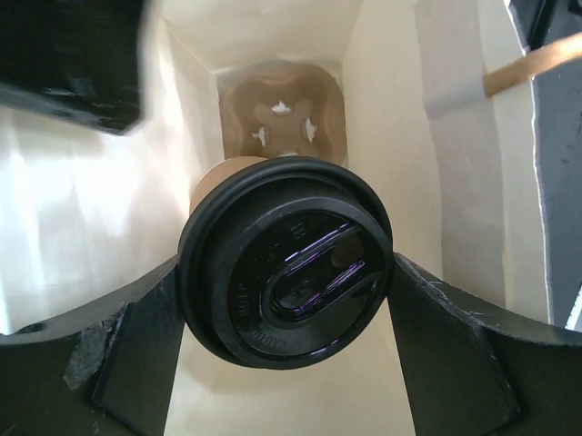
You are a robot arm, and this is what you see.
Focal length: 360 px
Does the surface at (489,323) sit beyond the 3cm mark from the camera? yes
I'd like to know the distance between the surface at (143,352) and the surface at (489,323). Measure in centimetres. Somewhere around 8.9cm.
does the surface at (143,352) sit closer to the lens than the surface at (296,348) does yes
